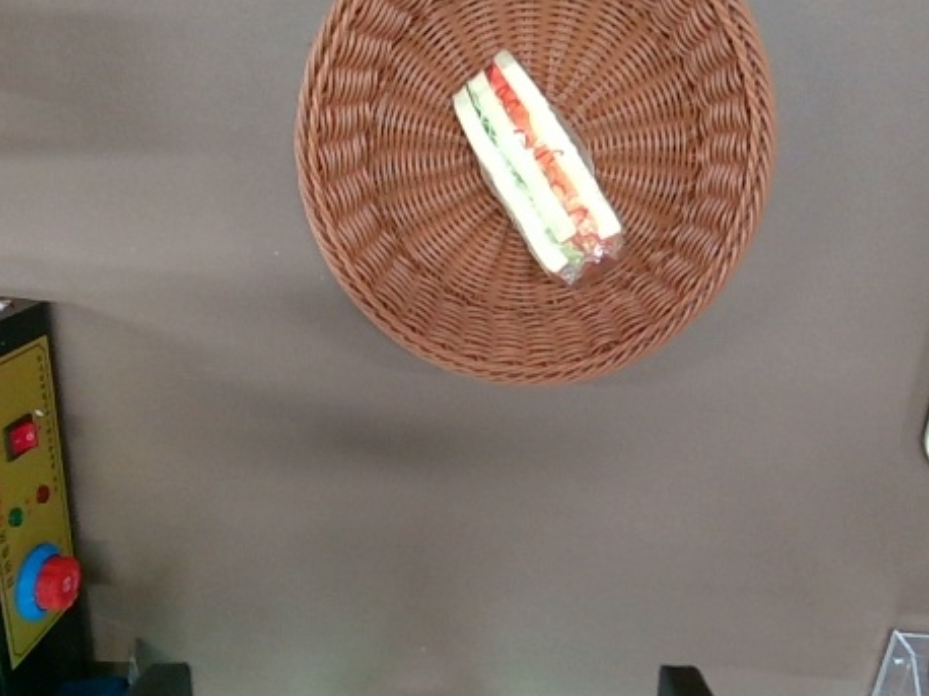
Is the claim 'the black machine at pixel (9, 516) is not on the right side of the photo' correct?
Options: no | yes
yes

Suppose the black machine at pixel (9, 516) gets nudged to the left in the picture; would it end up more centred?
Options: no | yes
no

